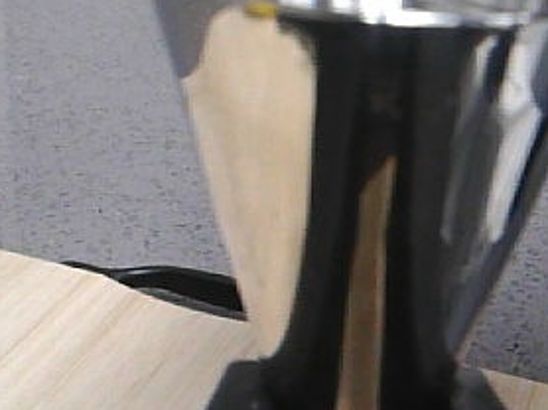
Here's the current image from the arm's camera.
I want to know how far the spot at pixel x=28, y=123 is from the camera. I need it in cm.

About 46.8 centimetres

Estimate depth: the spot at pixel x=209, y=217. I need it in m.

About 0.392 metres

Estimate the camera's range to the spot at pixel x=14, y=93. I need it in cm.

About 49.9 centimetres

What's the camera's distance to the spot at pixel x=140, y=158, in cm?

About 43.9 centimetres

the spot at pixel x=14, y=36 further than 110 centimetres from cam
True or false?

False

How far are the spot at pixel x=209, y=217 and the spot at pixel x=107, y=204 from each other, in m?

About 0.042 metres

